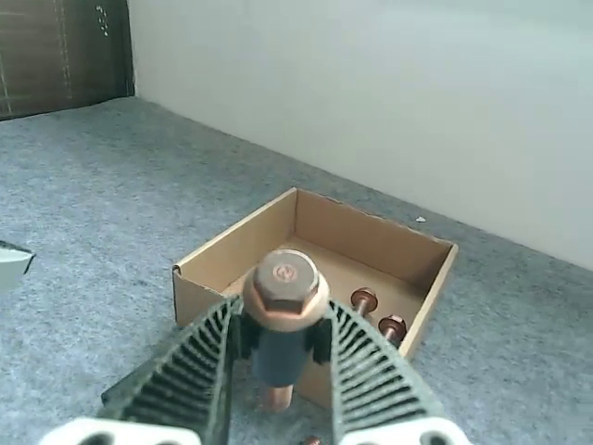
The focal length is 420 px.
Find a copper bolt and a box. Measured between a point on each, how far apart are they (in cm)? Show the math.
Copper bolt: at (363, 298), depth ≈ 31.7 cm
Box: at (361, 249), depth ≈ 37.2 cm
Offset across the image ≈ 3.4 cm
Depth offset = 37.2 - 31.7 = 5.5 cm
Total distance = √(offset across the image² + depth offset²) = √(3.4² + 5.5²) = 6.5 cm
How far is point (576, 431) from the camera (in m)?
0.254
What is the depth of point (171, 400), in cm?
8.2
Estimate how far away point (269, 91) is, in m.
0.557
